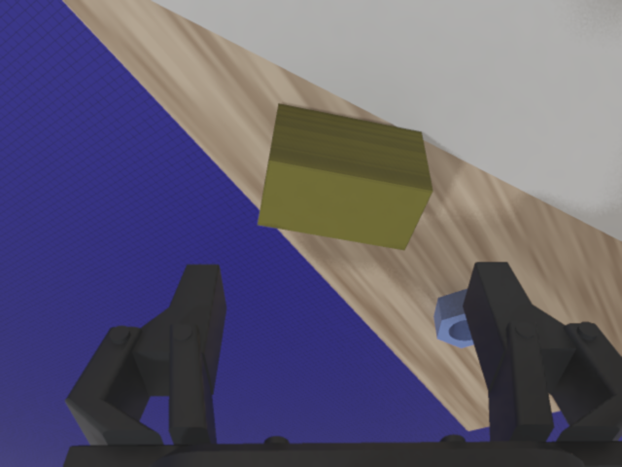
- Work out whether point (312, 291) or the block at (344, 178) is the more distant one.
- point (312, 291)
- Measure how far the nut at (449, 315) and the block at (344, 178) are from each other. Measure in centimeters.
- 11.2 cm
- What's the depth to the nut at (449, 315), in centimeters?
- 24.1 cm
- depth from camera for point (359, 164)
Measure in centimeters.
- 16.3 cm
